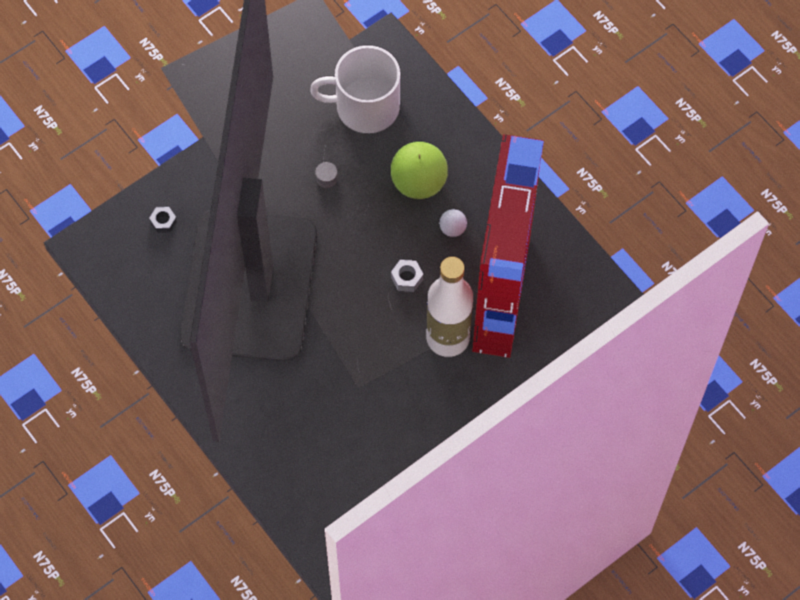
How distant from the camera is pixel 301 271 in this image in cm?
289.8

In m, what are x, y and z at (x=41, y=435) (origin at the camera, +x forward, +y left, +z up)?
(3.650, 0.633, -0.239)

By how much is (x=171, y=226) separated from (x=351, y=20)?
117.4 centimetres

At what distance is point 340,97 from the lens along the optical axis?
2.944 m

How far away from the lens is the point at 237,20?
3.991 metres

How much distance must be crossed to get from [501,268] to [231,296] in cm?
35.5

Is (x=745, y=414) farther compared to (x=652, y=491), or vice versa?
(x=745, y=414)

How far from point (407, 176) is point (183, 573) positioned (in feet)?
3.254

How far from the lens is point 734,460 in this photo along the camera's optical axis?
363.4 cm

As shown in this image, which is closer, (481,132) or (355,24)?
(481,132)

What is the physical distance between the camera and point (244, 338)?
9.375 feet

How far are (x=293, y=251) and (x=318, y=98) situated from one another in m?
0.236

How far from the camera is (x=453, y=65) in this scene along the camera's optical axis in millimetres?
3952

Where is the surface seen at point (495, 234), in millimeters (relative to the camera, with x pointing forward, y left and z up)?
(2607, -120, 83)

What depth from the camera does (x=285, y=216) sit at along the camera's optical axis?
2933mm

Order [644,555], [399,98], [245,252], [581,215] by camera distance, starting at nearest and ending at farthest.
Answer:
1. [245,252]
2. [399,98]
3. [644,555]
4. [581,215]

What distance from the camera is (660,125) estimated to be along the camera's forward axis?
12.798 feet
